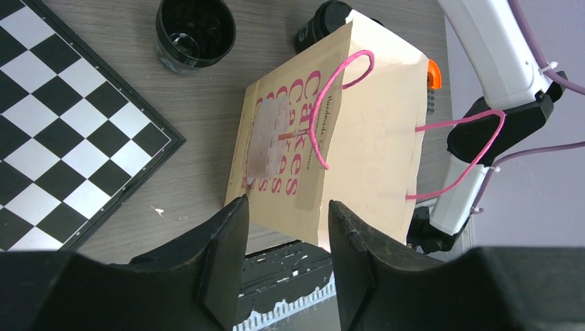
Compute the depth of point (x=256, y=147) in camera coordinates. Use cm. A rough figure will do. Answer in JSON.
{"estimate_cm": 41}

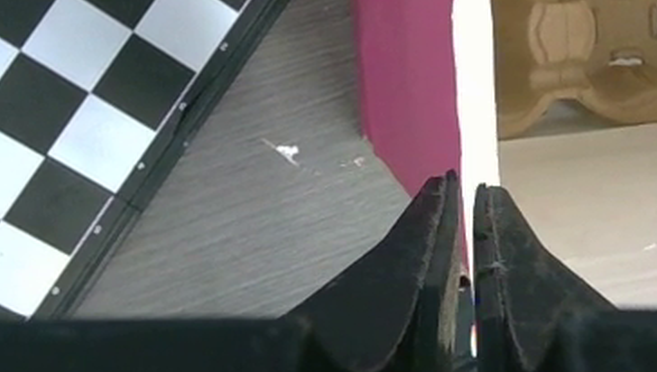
Compute the depth of point (x=648, y=136) in camera coordinates. Use cm. A rough figure will do. Answer in JSON.
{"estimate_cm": 39}

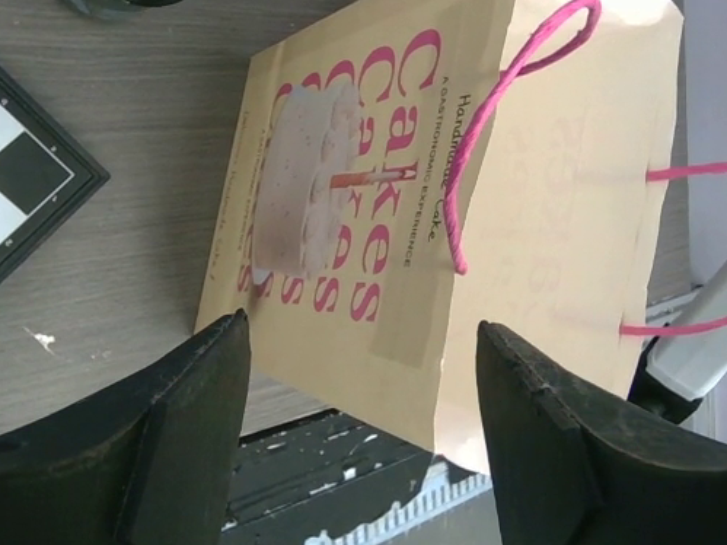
Compute the depth of point (x=101, y=467) in camera coordinates. Use cm. A rough figure will do. Answer in JSON.
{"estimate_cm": 7}

